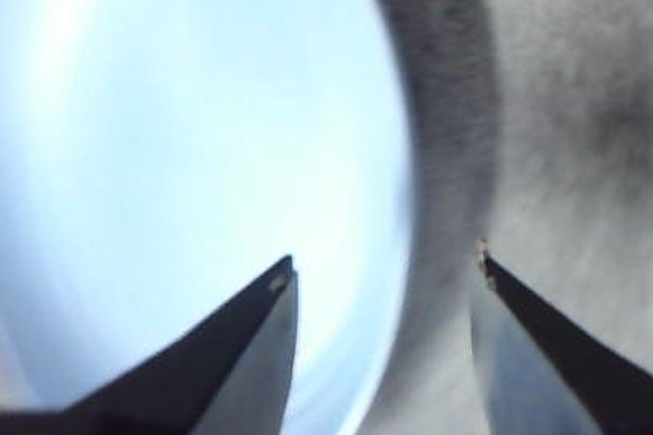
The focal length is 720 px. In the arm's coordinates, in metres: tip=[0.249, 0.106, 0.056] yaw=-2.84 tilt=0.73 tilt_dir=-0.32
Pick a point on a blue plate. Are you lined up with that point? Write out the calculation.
Blue plate: at (166, 138)
Going straight down, the gripper lands at: (519, 272)
Error right in the image ≈ -0.117 m
Error up in the image ≈ 0.030 m
Image right, in the arm's axes = (cos(yaw), sin(yaw)) = (cos(-2.84), sin(-2.84)) = (-0.955, -0.297)
Image up, in the arm's axes = (-sin(yaw), cos(yaw)) = (0.297, -0.955)
Move = error right × image right + error up × image up = -0.117 × (-0.955, -0.297) + 0.030 × (0.297, -0.955) = (0.121, 0.006) m
New position = tip + move = (0.249, 0.106) + (0.121, 0.006) = (0.370, 0.112) m
Length of the move = √(0.121² + 0.006²) = 0.121 m
Lined up (within 0.02 m)? 0.121 ≥ 0.02, so no
